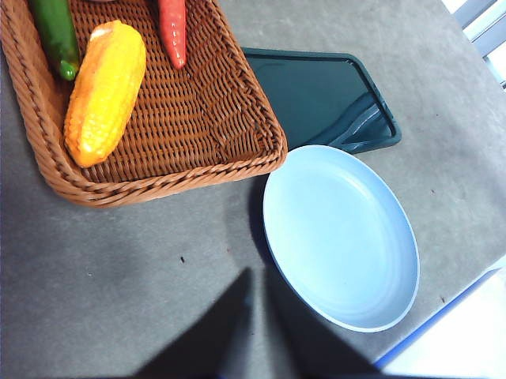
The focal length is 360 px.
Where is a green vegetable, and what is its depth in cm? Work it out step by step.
Location: (55, 32)
Endpoints: (42, 42), (75, 34)
Span in pixels = √((75 - 42)² + (42 - 34)²) = 34 px
True span ≈ 2.8 cm
Depth = focal length · true span / span in pixels = 360 · 2.8 / 34 = 29.6 cm
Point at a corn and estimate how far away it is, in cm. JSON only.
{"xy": [105, 90], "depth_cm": 27.5}
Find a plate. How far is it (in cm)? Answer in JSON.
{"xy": [340, 238], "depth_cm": 40.0}
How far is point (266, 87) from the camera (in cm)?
45.3
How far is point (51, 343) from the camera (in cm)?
23.8
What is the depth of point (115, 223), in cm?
29.4
